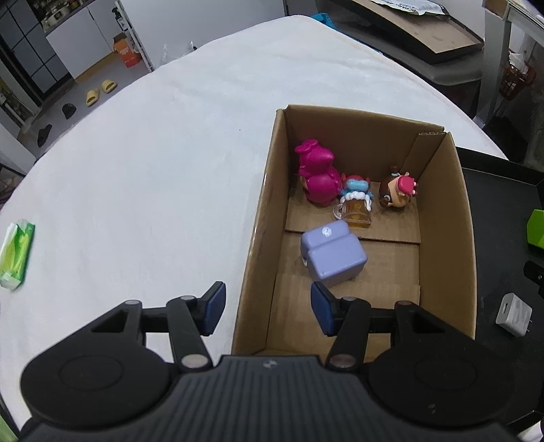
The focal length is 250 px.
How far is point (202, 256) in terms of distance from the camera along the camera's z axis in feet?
0.840

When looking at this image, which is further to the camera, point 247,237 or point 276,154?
point 247,237

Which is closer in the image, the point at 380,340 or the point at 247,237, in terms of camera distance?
the point at 380,340

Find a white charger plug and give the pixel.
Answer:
(513, 315)

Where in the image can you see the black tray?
(500, 211)

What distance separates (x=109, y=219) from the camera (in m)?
0.301

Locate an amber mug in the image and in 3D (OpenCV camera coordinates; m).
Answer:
(355, 204), at (0.079, -0.021, 0.221)

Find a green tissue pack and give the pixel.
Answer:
(17, 255)

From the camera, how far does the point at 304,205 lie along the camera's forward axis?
249 mm

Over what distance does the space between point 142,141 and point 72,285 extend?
9.71 inches

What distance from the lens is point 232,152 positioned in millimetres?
309

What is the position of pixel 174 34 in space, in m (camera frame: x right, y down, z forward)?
(-0.510, -1.043, 1.002)

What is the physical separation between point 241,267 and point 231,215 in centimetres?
6.0

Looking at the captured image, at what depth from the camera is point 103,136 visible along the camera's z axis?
0.390 meters

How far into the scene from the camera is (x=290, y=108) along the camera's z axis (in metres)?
0.190

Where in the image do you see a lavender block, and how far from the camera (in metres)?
[335, 253], 0.187 metres

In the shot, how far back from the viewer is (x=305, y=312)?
0.210 m

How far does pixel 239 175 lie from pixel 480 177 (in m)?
0.310

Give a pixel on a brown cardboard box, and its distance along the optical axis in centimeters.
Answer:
(452,218), 15.7 centimeters

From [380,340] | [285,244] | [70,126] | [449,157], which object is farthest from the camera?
[70,126]

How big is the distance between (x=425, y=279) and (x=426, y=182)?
0.305 ft

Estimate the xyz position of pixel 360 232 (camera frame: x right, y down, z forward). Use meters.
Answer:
(0.086, 0.005, 0.229)

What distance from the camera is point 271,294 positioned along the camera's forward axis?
21.2 centimetres
